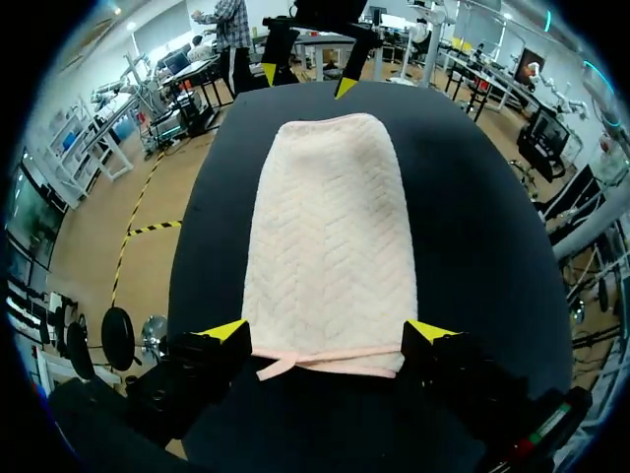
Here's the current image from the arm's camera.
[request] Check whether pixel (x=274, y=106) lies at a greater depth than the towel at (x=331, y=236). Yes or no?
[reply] yes
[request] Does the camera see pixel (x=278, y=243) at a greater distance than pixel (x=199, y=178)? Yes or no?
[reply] no
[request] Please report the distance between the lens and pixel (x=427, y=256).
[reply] 23.4 cm
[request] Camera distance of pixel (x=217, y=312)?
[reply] 20.9 cm
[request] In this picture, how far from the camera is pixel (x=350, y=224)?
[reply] 22.3 cm
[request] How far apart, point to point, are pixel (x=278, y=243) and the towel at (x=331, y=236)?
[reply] 5.6 cm
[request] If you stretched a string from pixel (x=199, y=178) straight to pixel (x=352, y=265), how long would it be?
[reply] 30.2 cm
